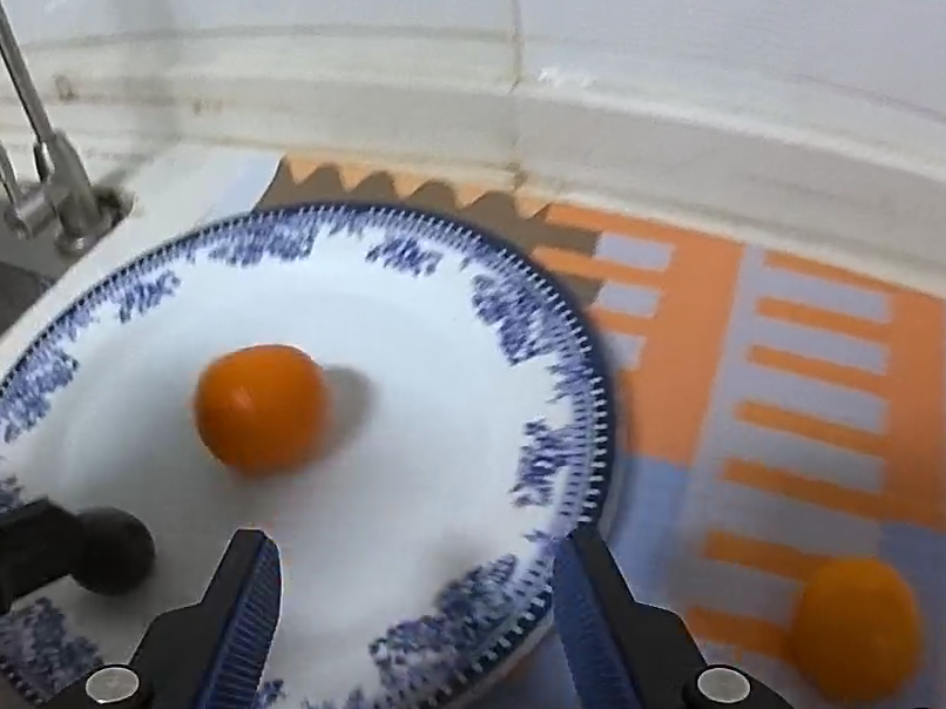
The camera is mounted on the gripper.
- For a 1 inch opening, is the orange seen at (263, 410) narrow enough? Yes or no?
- No.
